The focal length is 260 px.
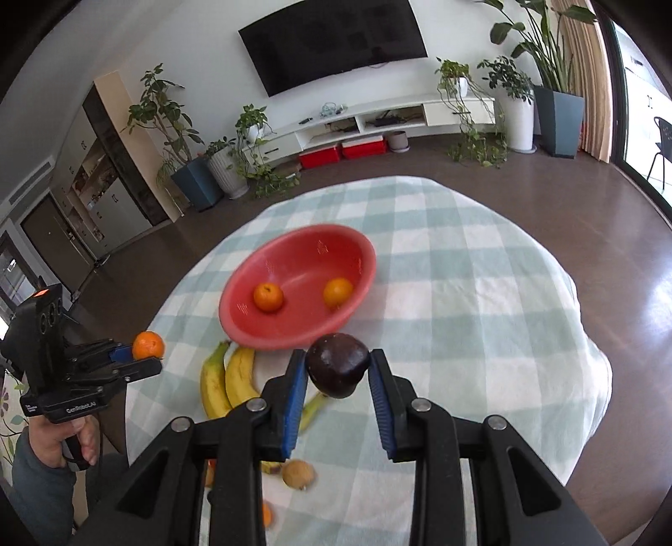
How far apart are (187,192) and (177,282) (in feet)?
3.87

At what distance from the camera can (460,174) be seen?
53.05 inches

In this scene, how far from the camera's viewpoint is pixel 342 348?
114 millimetres

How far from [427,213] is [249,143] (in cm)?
207.7

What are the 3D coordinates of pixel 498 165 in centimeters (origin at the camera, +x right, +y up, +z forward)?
(108.0, 84.5, 131.8)

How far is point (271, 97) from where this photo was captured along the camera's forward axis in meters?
1.72

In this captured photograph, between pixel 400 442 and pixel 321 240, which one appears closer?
pixel 400 442

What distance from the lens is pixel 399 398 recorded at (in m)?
0.08

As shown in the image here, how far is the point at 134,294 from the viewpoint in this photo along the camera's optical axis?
1855 millimetres

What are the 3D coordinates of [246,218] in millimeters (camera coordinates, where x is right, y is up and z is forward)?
(-698, 567, 1844)

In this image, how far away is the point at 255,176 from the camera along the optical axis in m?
2.05

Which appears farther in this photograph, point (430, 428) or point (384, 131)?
point (384, 131)

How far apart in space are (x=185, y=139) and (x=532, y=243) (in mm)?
2901

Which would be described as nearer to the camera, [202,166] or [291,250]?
[291,250]

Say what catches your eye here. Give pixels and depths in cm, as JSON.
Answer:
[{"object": "dark purple fruit", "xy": [338, 371], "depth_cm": 10.9}]

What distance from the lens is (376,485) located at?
169mm

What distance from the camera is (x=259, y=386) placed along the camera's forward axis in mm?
270

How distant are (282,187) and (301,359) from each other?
2.08 meters
